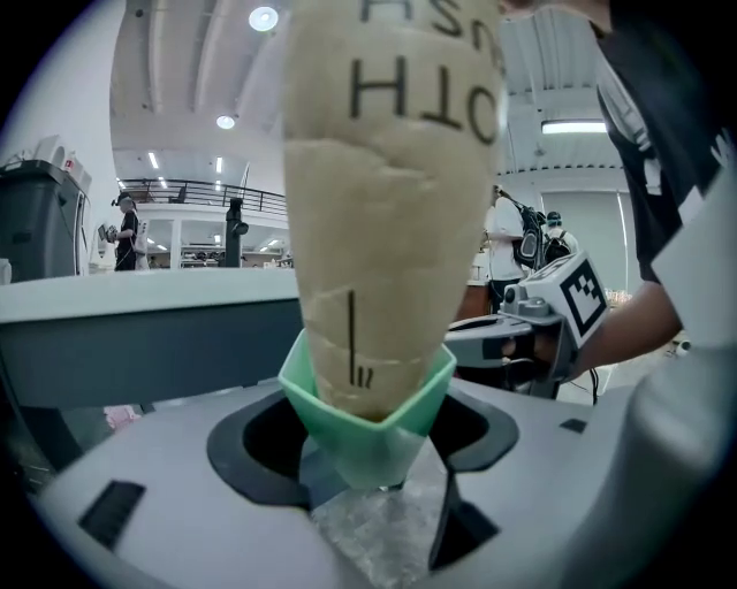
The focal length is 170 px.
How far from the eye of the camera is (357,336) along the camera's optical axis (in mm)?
50

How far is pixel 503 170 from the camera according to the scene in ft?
7.810

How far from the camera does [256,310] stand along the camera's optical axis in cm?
14.7

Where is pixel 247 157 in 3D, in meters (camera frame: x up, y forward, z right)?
(4.347, 4.008, -3.837)

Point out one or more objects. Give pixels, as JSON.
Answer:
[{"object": "cup", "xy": [369, 426]}, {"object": "tube", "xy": [385, 230]}]

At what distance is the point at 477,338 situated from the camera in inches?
5.30

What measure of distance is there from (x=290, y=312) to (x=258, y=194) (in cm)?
666.0

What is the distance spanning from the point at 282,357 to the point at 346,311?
0.529ft

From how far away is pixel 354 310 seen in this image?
4.7 centimetres

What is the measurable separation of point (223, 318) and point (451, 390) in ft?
0.588

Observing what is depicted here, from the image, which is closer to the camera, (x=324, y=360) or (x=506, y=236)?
(x=324, y=360)

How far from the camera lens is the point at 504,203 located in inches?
35.49

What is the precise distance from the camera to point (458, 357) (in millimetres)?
147

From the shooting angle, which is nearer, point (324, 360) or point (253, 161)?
point (324, 360)

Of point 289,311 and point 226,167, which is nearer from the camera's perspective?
point 289,311

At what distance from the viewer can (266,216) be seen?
4.971 m

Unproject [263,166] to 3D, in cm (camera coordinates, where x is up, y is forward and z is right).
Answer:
(421.3, 447.5, -345.6)

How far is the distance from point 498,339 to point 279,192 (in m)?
7.046
